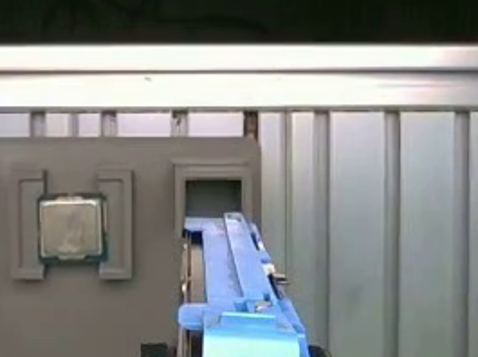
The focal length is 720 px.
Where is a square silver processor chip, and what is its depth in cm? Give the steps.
Position in the image: (73, 219)
Edge pixels: (71, 195), (71, 260)
Size in the image = 260 - 195 = 65 px
Actual size ≈ 3.5 cm
Distance from the camera = focal length * actual size / size in the image = 720 * 3.5 / 65 = 38.8 cm
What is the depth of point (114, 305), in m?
0.392
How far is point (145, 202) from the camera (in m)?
0.392
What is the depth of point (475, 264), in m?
0.406
